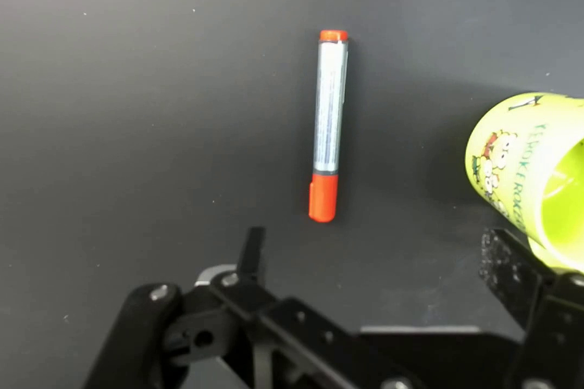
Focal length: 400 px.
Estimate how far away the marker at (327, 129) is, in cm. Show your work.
True size ≈ 12.8 cm
Endpoints: (322, 222), (334, 30)
Size in pixels = √((334 − 322)² + (222 − 30)²) = 192 px
Depth = focal length × true size ÷ size in pixels = 400 × 12.8 ÷ 192 = 26.7 cm
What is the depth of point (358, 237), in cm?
31.0
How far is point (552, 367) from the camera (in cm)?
7.4
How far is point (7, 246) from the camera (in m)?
0.315
